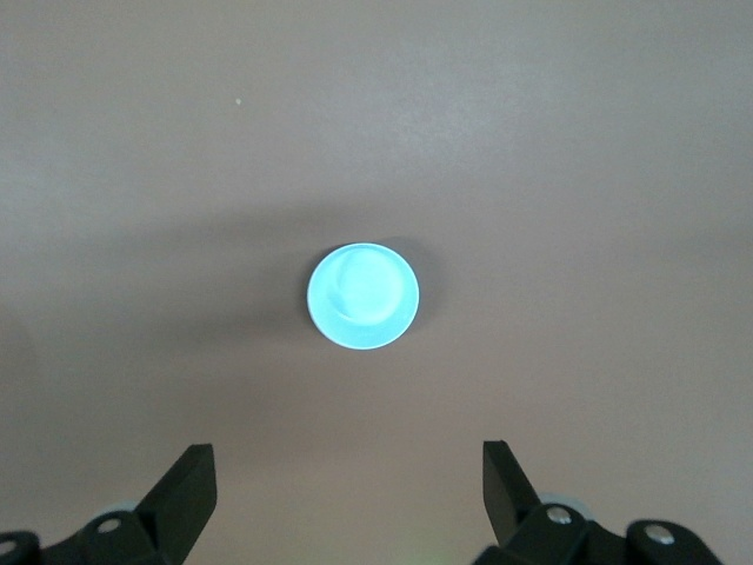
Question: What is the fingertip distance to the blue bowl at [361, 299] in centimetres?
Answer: 37.3 centimetres

